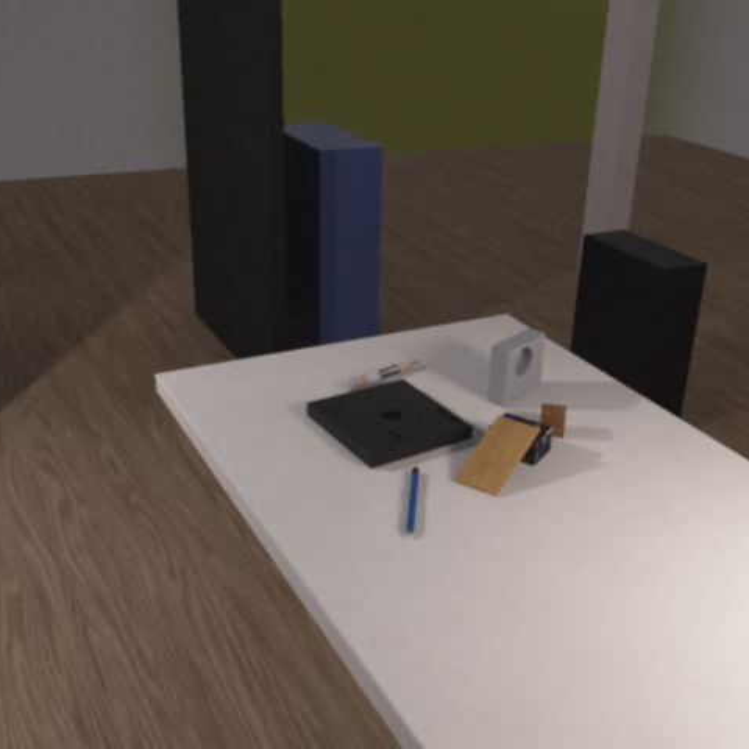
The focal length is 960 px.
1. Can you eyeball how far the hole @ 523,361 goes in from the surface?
roughly 1.6 centimetres
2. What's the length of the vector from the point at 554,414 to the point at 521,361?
roughly 13.6 centimetres
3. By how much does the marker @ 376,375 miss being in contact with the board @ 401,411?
roughly 3.2 centimetres
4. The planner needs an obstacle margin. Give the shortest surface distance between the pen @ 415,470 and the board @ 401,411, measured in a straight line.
roughly 3.2 centimetres
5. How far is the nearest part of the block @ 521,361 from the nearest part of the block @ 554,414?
roughly 6.5 centimetres
